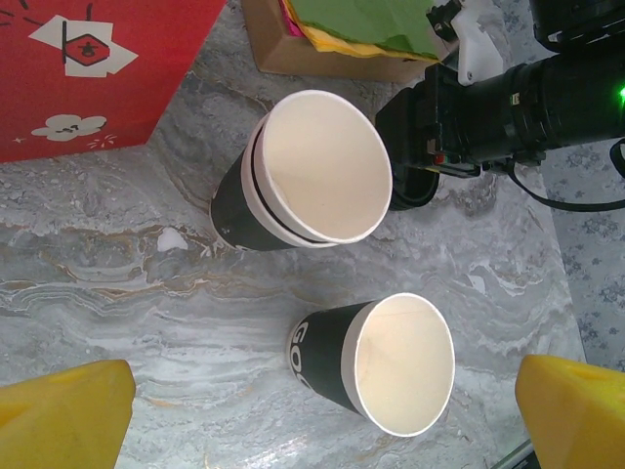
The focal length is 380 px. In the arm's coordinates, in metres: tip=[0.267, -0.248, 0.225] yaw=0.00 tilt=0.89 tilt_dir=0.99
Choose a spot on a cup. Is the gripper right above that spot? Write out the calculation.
Cup: at (378, 357)
Going straight down, the gripper lands at: (152, 351)
Error right in the image ~ 0.157 m
Error up in the image ~ -0.006 m
Image right, in the arm's axes = (cos(yaw), sin(yaw)) = (cos(0.00), sin(0.00)) = (1.000, 0.000)
Image up, in the arm's axes = (-sin(yaw), cos(yaw)) = (0.000, 1.000)
Move = error right * image right + error up * image up = 0.157 * (1.000, 0.000) + (-0.006) * (0.000, 1.000) = (0.157, -0.006) m
Target = tip + move = (0.267, -0.248) + (0.157, -0.006) = (0.424, -0.254) m
Length of the move = sqrt(0.157**2 + (-0.006)**2) = 0.157 m
Lined up (within 0.02 m)? 0.157 >= 0.02, so no
